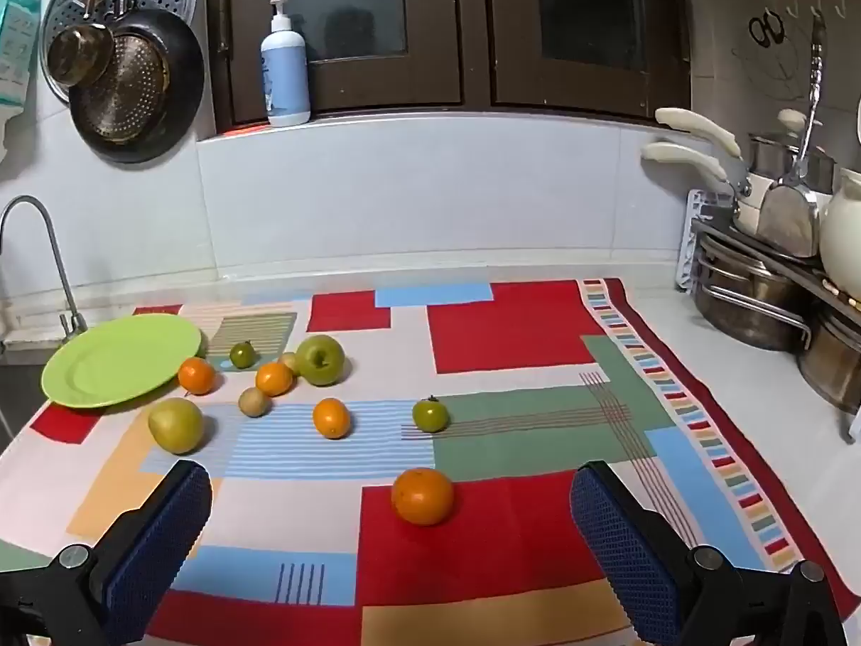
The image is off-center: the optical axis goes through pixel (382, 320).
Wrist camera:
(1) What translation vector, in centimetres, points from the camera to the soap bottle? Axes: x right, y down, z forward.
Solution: -13.6, -35.9, 46.3
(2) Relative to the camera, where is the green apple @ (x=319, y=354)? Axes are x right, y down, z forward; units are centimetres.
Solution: -6.7, 2.1, 41.0
